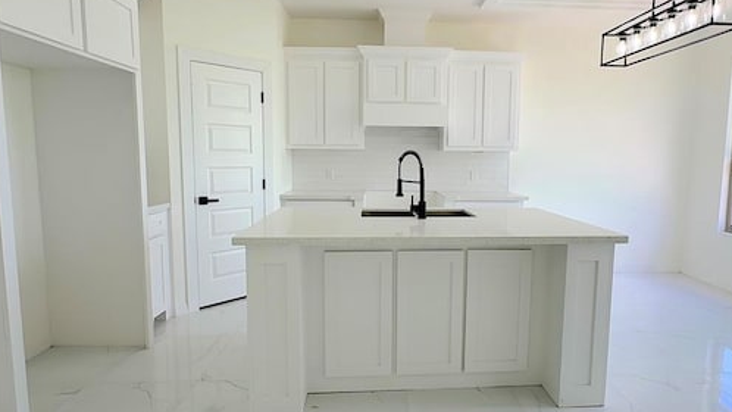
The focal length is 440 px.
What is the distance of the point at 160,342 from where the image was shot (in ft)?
10.4

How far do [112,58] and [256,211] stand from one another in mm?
1789

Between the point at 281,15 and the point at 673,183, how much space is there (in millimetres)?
4576

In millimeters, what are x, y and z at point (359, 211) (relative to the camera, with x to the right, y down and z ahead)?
(-34, 31, 2860)

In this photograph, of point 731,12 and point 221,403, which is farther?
point 731,12

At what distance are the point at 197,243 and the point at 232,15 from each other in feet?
6.35

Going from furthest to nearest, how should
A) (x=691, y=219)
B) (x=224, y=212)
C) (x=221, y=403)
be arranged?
(x=691, y=219) → (x=224, y=212) → (x=221, y=403)

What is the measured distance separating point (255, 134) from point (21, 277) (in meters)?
1.93

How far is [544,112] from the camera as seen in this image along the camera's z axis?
4.68m

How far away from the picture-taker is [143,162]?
292cm

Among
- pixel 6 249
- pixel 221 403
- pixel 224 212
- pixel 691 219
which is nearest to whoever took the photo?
pixel 6 249

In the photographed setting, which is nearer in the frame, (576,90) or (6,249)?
(6,249)

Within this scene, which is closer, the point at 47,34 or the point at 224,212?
the point at 47,34

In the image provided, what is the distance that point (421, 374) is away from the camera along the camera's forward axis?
239cm

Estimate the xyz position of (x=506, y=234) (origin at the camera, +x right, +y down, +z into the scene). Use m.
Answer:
(0.67, 0.13, 2.03)

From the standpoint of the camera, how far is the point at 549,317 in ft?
7.55

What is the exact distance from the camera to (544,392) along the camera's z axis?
2.33 meters

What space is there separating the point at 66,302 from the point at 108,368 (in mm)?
605

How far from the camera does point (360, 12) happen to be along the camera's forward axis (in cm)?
442

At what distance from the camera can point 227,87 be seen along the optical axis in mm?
3789

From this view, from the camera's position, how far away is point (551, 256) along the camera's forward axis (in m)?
2.26

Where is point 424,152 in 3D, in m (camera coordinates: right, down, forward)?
(0.65, -0.59, 4.77)

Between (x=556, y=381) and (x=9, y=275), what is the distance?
2.55 metres
